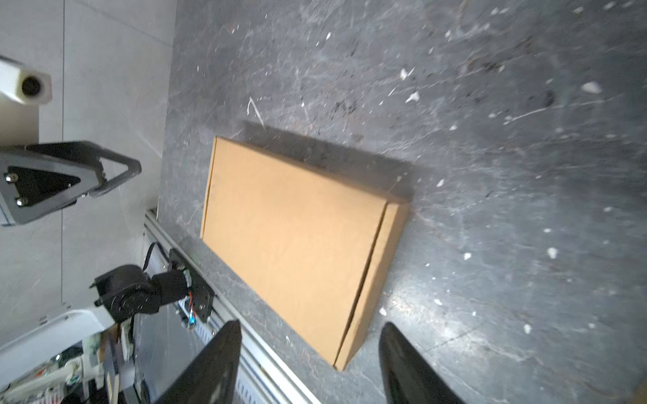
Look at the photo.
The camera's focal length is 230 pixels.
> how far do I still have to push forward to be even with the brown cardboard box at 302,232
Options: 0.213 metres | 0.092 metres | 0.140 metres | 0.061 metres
0.140 metres
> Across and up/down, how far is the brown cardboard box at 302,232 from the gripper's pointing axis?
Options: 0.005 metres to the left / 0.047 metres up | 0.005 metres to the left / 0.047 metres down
0.005 metres to the left / 0.047 metres down
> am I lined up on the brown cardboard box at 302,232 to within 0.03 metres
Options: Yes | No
No
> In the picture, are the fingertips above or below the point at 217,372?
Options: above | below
above
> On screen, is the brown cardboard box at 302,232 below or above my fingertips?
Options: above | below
above
